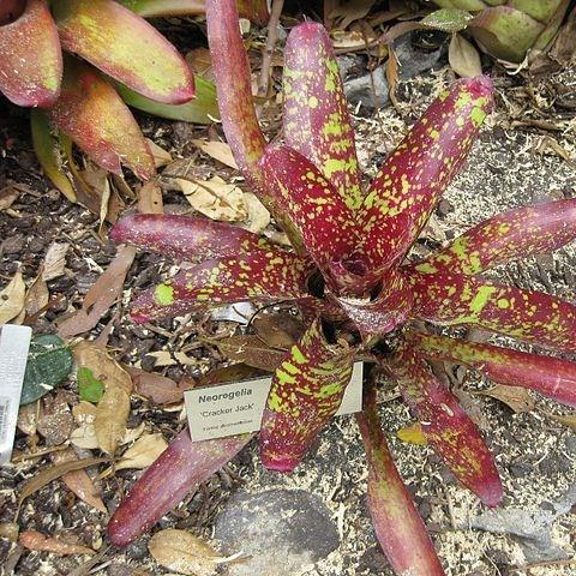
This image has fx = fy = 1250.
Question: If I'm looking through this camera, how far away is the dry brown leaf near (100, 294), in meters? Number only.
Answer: 0.752

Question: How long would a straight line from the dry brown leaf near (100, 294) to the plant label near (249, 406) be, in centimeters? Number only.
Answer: 15.2

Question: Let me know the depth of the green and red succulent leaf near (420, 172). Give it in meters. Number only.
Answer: 0.584

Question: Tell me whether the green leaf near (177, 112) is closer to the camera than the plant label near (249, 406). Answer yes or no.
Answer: No

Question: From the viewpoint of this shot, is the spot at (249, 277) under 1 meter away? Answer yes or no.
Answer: Yes

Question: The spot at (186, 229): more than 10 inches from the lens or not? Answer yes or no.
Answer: Yes

